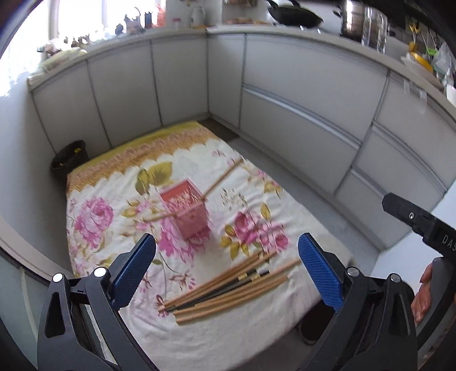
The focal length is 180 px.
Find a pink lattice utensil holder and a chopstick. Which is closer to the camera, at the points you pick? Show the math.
Pink lattice utensil holder: at (181, 199), depth ~ 38.7 cm
Chopstick: at (184, 320), depth ~ 25.2 cm
Compare the depths: 25.2 < 38.7
Closer: chopstick
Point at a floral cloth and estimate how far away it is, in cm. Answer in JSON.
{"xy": [114, 206], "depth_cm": 42.1}
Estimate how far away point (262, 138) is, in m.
1.012
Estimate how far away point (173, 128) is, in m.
0.687
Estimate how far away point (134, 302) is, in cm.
26.2
